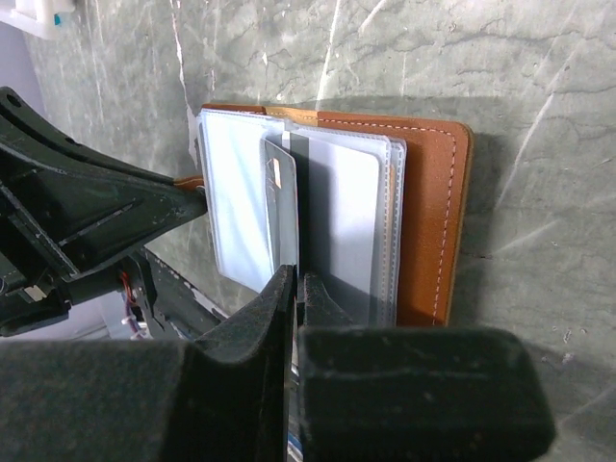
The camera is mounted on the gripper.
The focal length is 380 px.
[request] Along the viewing direction, how far away is the point at (546, 370)? Answer in a sentence.
[reply] The camera is 109 mm from the point at (546, 370).
[request] How much larger is the depth of the point at (268, 27) than that of the point at (432, 224)? Tell me briefly.
[reply] 42 mm more distance.
[request] For the point at (506, 85) and the point at (338, 124), which is farther from the camera? Answer in a sentence.
[reply] The point at (338, 124) is farther.
